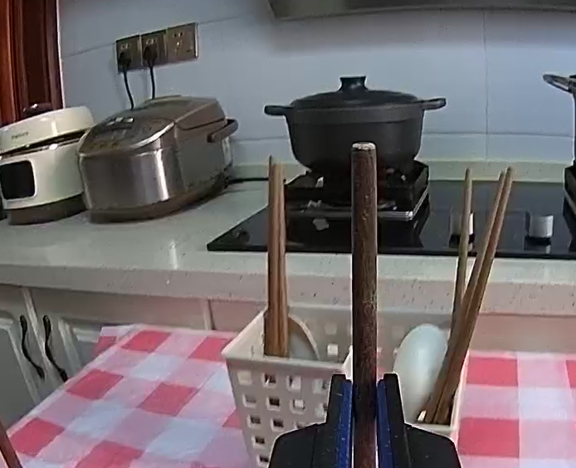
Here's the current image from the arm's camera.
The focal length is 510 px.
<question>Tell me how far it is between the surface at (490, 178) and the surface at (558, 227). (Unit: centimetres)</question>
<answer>~34.5 cm</answer>
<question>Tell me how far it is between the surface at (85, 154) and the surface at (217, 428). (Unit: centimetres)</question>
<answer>~65.7 cm</answer>
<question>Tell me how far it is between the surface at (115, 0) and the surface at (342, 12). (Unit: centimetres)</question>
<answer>~65.0 cm</answer>
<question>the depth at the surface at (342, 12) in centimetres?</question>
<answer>~105.3 cm</answer>
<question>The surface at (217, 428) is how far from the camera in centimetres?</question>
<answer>~47.6 cm</answer>
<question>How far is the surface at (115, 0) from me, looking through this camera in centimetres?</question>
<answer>~125.8 cm</answer>
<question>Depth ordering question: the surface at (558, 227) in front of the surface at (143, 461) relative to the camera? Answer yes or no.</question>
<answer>no</answer>
